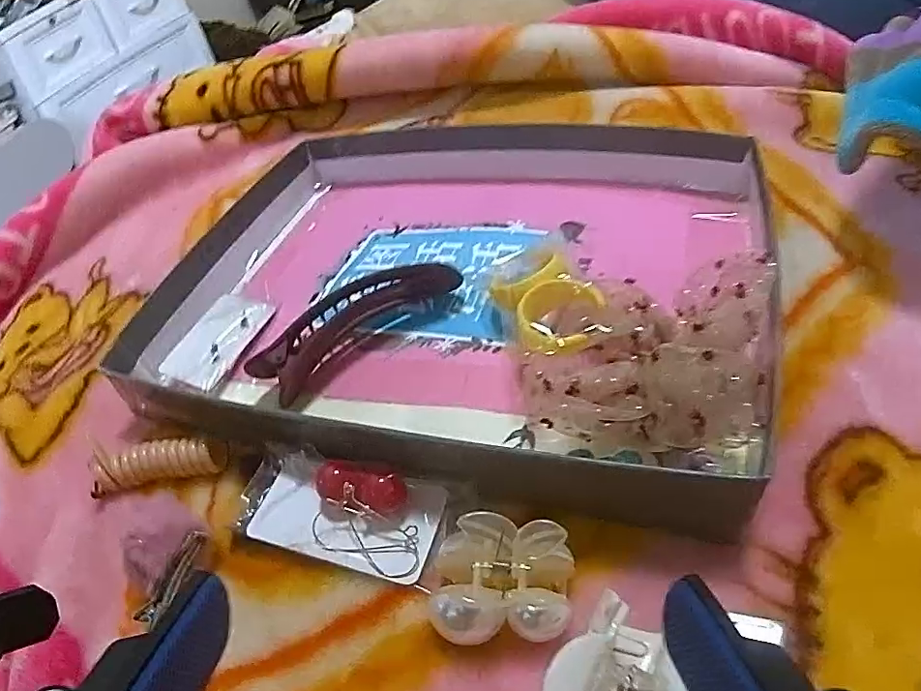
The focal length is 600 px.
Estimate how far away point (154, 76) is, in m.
1.22
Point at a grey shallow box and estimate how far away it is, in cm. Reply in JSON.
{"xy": [706, 504], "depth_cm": 17.2}
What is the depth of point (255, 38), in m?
1.46
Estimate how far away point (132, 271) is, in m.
0.41
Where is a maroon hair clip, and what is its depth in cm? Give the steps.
Pixel: (336, 316)
Edges: (266, 379), (431, 263)
Apparent span = √((431 − 266)² + (379 − 263)²) = 202 px
Physical span ≈ 9.3 cm
Depth = focal length × physical span ÷ apparent span = 600 × 9.3 ÷ 202 = 27.6 cm
